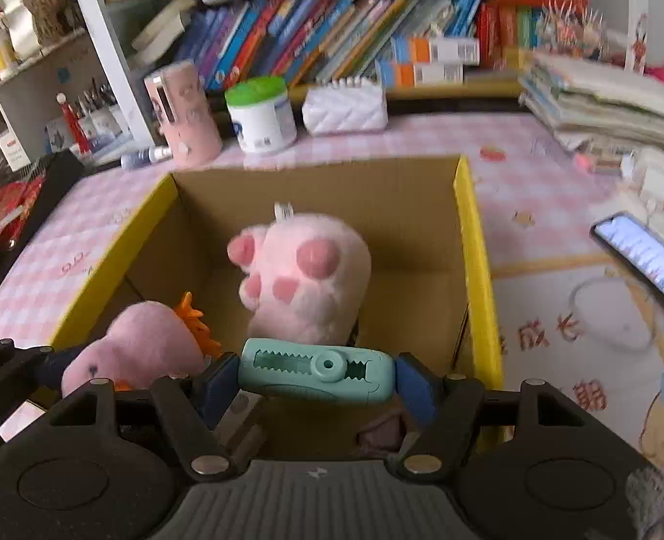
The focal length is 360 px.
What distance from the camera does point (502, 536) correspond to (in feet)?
0.12

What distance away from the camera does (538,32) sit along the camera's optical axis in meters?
0.48

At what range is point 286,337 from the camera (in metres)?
0.21

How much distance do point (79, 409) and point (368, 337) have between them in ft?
0.78

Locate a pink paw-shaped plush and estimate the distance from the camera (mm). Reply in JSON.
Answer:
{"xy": [310, 272], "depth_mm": 194}

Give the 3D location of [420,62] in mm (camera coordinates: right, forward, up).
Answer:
(151, 521, 345)

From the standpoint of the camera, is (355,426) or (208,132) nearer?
(355,426)

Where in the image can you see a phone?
[654,267]

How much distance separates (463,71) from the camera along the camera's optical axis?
0.53 meters

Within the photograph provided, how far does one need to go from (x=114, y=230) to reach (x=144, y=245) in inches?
10.58

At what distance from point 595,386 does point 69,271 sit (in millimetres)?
615

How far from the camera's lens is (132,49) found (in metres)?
0.50

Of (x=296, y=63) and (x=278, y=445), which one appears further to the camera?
(x=296, y=63)

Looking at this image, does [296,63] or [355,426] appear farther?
[296,63]

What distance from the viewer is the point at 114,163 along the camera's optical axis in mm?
675

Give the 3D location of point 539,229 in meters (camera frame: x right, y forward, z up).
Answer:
(0.222, 0.340, 0.044)

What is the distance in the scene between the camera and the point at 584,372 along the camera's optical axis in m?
0.23

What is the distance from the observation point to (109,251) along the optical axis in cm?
22.3

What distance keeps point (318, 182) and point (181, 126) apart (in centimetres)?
35.6
